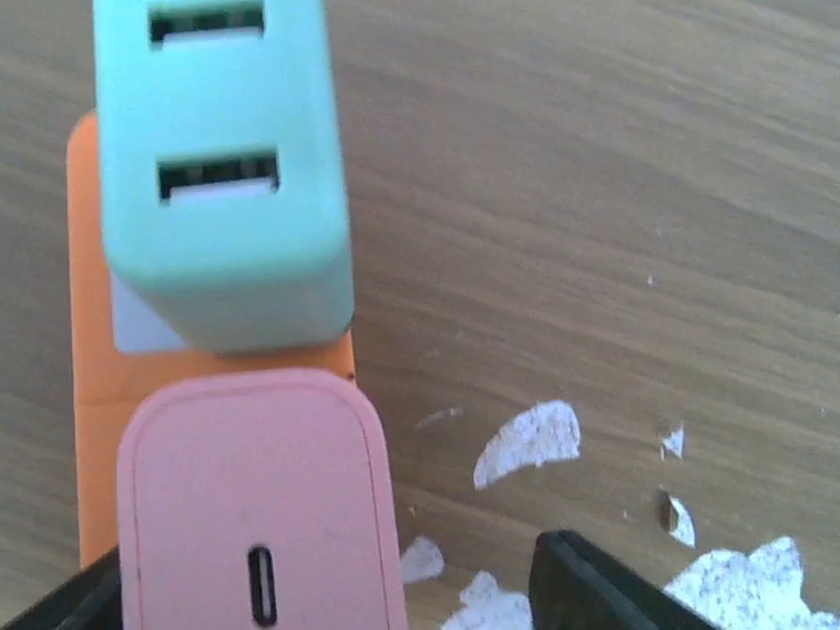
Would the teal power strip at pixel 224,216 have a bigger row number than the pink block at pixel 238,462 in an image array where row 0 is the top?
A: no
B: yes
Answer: A
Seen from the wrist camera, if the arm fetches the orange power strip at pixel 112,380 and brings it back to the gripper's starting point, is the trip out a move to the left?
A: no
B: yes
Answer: B
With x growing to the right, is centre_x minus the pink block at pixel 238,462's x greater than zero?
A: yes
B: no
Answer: A
